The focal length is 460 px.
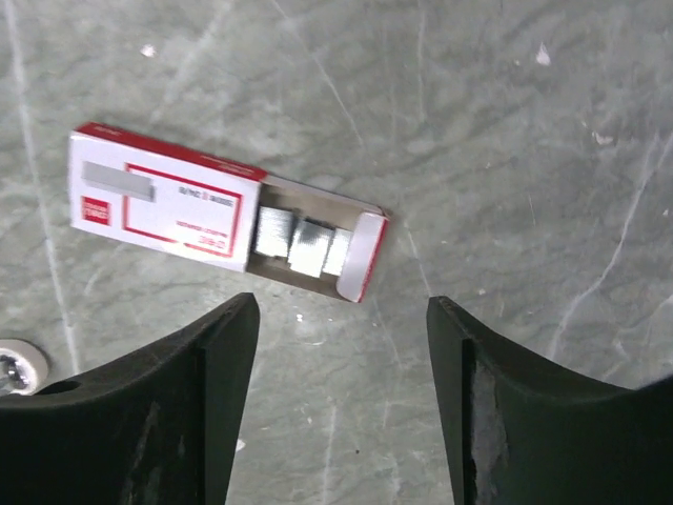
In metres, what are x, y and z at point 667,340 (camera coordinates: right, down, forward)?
(0.136, 0.036, 0.180)

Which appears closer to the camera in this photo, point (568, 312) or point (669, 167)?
point (669, 167)

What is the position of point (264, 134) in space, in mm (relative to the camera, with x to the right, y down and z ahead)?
(-26, -43, 168)

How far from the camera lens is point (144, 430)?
75 mm

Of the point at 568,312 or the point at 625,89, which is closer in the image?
the point at 625,89

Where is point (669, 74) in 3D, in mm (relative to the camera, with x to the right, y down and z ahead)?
(109, -58, 142)

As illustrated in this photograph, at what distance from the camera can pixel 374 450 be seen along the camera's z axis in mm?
222

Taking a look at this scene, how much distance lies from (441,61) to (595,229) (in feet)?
0.278

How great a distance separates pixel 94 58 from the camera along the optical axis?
0.540ft

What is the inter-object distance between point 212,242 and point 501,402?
127 millimetres

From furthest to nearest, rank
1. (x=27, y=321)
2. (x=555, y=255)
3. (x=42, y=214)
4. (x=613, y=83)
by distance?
(x=27, y=321) > (x=42, y=214) > (x=555, y=255) > (x=613, y=83)

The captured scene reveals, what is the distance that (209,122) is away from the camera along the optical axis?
168mm

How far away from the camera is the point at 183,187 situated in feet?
0.546

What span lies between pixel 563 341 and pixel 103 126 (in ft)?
0.651

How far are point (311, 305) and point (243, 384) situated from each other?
63 millimetres

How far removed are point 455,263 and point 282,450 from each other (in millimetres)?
131

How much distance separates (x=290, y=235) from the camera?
0.176m

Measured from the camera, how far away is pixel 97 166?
0.166 m

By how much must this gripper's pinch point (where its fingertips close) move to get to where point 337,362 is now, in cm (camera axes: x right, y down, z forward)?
(-0.1, 3.1, 5.5)

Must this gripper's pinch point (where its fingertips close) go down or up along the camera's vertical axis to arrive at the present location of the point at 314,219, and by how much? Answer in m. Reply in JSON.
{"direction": "up", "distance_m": 0.031}

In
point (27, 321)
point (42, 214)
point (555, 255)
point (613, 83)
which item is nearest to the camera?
point (613, 83)

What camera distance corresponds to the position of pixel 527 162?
0.523ft

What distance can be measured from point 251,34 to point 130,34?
0.140ft

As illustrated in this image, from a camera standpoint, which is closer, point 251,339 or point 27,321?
point 251,339

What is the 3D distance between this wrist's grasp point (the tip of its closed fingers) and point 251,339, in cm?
3.1

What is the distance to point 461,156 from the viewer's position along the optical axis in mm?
162

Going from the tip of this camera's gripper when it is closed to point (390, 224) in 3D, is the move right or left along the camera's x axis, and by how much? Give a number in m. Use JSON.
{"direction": "right", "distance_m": 0.019}
